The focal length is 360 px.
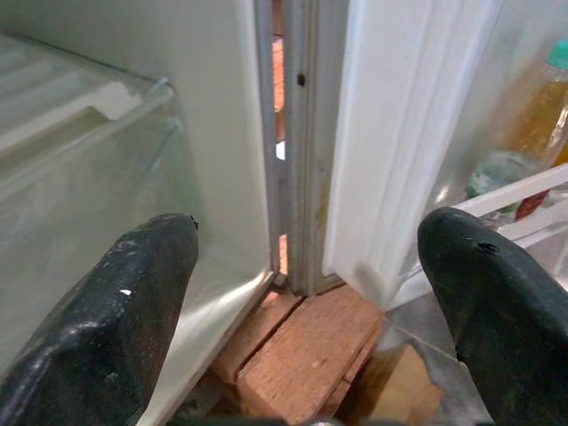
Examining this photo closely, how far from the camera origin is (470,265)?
3.03 inches

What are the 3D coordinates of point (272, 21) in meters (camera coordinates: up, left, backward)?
(0.129, 0.010, -0.245)

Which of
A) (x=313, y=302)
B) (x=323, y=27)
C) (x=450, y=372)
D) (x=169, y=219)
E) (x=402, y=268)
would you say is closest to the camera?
(x=169, y=219)

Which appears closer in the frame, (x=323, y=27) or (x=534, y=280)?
(x=534, y=280)

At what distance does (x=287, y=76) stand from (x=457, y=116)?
4.86 inches

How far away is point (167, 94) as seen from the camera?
0.305 meters

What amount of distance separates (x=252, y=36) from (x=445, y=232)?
0.719 ft

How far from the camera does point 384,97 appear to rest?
243 millimetres

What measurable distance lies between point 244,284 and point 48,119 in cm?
25.8

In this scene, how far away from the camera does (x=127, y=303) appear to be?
61 mm

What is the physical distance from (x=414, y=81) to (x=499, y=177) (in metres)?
0.210

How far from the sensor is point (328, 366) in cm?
39.4

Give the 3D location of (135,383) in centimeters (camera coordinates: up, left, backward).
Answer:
(-3.2, 2.8, -6.6)

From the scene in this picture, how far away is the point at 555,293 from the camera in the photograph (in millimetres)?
62

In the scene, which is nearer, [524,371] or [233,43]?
[524,371]

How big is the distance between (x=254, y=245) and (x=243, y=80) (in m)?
0.198

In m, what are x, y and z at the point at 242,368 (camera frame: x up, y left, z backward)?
(-0.179, 0.050, -0.405)

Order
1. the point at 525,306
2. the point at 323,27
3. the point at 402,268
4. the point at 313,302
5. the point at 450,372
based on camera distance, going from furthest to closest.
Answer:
the point at 450,372, the point at 313,302, the point at 402,268, the point at 323,27, the point at 525,306

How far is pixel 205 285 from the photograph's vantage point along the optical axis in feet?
1.350

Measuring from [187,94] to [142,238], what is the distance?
10.49 inches

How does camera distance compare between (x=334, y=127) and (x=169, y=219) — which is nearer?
(x=169, y=219)

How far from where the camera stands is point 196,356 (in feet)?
1.194

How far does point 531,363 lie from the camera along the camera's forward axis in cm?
6.1
